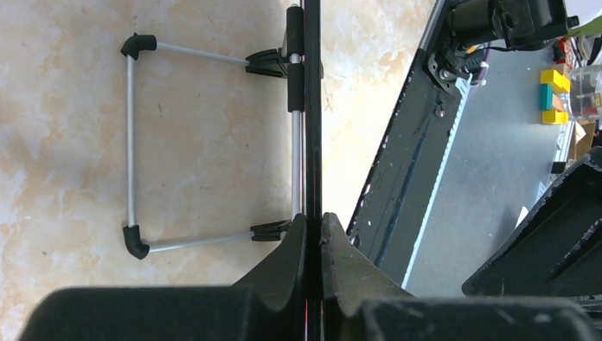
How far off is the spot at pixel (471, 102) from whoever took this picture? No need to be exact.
57 cm.
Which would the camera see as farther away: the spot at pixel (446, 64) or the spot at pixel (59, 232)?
The spot at pixel (446, 64).
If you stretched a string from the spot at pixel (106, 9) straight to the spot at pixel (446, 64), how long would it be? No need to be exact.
42 cm.
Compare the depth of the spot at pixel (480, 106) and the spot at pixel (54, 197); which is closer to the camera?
The spot at pixel (54, 197).
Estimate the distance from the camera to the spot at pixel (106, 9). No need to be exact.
26 cm.
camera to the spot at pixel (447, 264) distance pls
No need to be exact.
53 cm.
